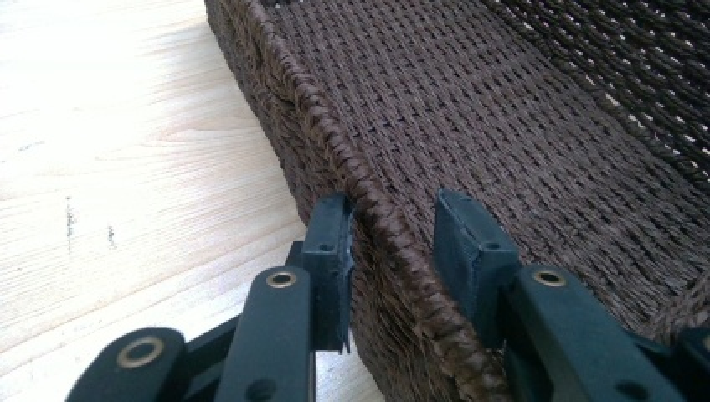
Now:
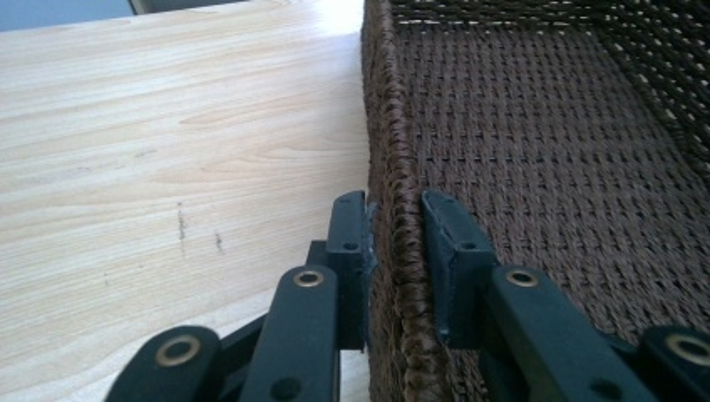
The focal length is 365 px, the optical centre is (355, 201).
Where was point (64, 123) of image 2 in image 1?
out of view
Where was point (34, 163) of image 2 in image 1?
out of view
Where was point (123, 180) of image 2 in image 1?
[2, 176]
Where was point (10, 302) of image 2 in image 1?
out of view
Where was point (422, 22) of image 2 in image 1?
out of view
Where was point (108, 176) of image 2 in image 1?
out of view
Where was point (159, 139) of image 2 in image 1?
[48, 129]
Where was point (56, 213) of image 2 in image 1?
out of view
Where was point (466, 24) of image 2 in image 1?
out of view
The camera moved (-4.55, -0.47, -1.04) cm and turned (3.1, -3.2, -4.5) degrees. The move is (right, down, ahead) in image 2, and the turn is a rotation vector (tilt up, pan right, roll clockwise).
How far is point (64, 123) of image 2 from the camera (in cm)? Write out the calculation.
Same point in image 1: out of view, so can't triangulate
Estimated depth ~ 27.9 cm
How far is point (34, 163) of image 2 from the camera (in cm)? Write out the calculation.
Same point in image 1: out of view, so can't triangulate
Estimated depth ~ 25.4 cm
